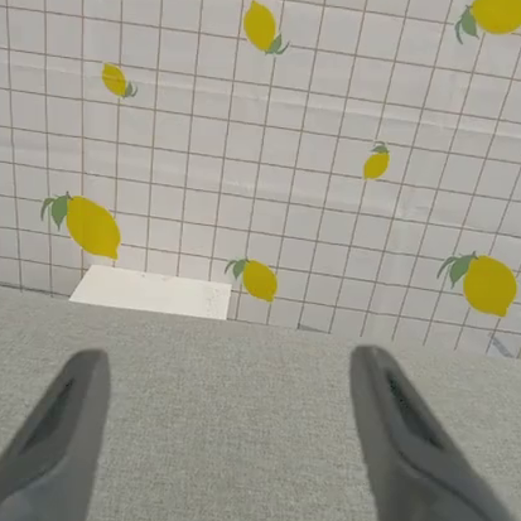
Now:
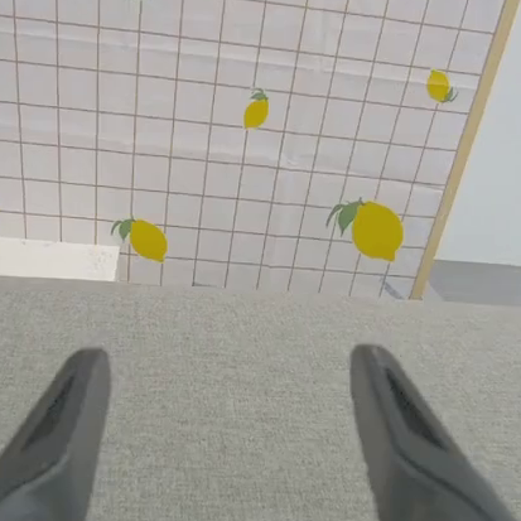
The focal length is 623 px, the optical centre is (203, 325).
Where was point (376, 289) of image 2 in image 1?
[484, 344]
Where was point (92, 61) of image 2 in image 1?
[224, 111]
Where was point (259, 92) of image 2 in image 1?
[380, 145]
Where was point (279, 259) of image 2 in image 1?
[386, 306]
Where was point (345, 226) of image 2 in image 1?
[456, 278]
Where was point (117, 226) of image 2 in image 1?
[232, 265]
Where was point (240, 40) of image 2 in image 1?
[366, 96]
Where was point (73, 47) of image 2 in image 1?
[208, 98]
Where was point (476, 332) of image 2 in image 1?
out of view
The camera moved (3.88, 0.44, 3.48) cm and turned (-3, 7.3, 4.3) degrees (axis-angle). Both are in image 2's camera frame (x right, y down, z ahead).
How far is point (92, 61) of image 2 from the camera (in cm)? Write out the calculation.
In image 1: (224, 111)
Lens distortion: small
Without the rotation = (224, 111) rotated by (3, -7.3, -4.3) degrees = (126, 75)
Parallax in x = 126 − 92 = 34 px
Pixels from centre = 126 − 203 = -77 px
Depth = (focal length × move right − pixels from centre × move ahead) / parallax = (623 × 3.88 − (-77) × 3.48) / 34 = (2417.24 − (-267.96)) / 34 = 2685.2 / 34 = 79.0 cm
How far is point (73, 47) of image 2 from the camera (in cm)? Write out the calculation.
In image 1: (208, 98)
Lens distortion: small
Without the rotation = (208, 98) rotated by (3, -7.3, -4.3) degrees = (109, 61)
Parallax in x = 109 − 73 = 36 px
Pixels from centre = 109 − 203 = -94 px
Depth = (focal length × move right − pixels from centre × move ahead) / parallax = (623 × 3.88 − (-94) × 3.48) / 36 = (2417.24 − (-327.12)) / 36 = 2744.36 / 36 = 76.2 cm
